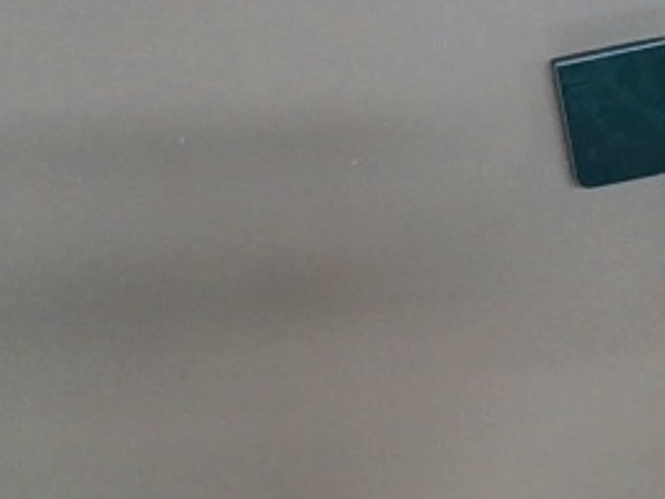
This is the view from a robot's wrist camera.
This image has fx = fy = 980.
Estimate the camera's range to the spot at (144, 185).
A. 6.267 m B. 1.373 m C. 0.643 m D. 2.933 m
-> C.
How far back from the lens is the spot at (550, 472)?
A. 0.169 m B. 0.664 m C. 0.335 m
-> B.
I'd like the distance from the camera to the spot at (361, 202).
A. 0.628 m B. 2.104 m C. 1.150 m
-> A.
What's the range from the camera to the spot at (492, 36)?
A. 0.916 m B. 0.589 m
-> B.
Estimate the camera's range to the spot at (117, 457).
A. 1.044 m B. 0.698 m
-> B.
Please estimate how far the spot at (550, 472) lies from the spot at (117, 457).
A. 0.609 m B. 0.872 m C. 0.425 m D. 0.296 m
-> D.
